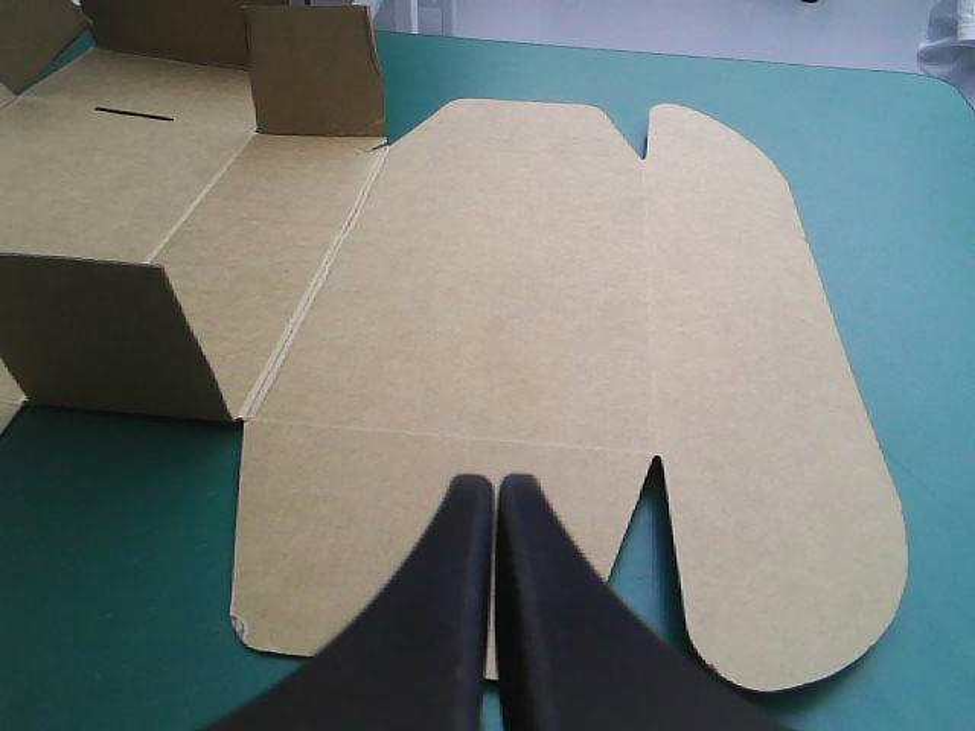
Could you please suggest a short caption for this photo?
Unfolded cardboard box on green surface

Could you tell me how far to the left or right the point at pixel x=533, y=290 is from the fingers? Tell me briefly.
Looks like 0.025 meters right.

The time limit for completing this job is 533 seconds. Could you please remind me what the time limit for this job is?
533 seconds

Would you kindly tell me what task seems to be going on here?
A gripper appears to be folding or assembling a flat cardboard box.

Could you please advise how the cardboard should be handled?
Fold gently along the creases

